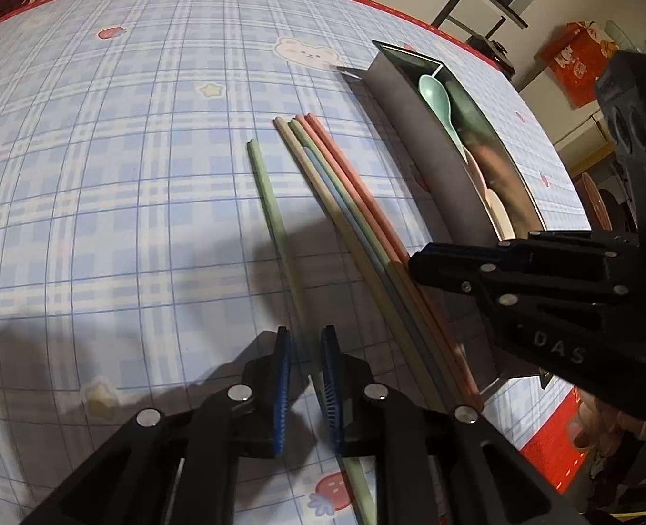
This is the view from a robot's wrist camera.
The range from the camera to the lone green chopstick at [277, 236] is 14 centimeters.
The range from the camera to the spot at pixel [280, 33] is 22 centimeters.
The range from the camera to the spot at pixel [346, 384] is 9 centimeters.
